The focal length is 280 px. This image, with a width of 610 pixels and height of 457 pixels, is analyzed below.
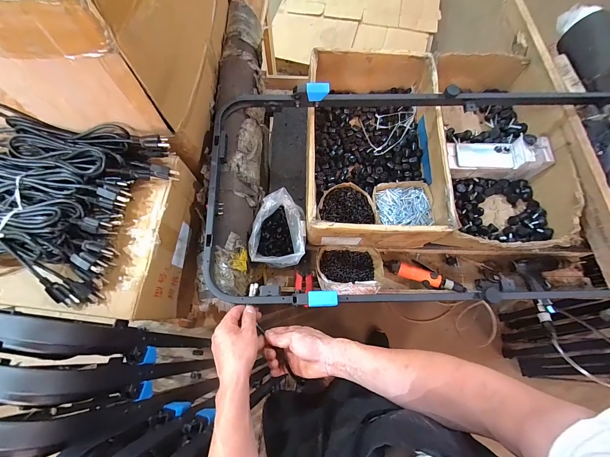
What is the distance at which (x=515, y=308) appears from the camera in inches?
55.47

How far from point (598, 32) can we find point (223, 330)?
137.8 centimetres

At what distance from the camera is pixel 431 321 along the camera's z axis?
1384mm

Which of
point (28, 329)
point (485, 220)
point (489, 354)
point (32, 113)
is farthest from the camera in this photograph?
point (489, 354)

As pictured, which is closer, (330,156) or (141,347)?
(141,347)

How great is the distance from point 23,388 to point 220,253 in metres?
0.343

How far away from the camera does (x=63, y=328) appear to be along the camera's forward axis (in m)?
0.416

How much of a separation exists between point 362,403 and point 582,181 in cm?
79.8

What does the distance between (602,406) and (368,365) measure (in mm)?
1433

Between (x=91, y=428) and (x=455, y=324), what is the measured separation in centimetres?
133.4

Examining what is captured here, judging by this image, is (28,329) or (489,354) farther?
(489,354)

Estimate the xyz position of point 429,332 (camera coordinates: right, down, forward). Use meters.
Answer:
(0.628, 0.526, 1.415)

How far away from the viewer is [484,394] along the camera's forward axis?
35.3cm

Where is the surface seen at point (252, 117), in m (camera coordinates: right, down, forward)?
(-0.136, -0.288, 0.726)

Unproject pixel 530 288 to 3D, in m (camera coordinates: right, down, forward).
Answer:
(0.646, 0.173, 0.802)

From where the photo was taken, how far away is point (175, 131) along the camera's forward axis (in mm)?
582

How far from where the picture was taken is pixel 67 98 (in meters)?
0.485

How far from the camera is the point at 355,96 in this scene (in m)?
0.882

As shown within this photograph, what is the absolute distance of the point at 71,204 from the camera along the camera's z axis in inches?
20.75

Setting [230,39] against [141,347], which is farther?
[230,39]

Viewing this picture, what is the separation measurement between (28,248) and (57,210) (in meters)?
0.080

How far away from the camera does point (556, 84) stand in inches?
32.39

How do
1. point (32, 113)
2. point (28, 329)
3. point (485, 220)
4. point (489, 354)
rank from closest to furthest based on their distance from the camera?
1. point (28, 329)
2. point (32, 113)
3. point (485, 220)
4. point (489, 354)
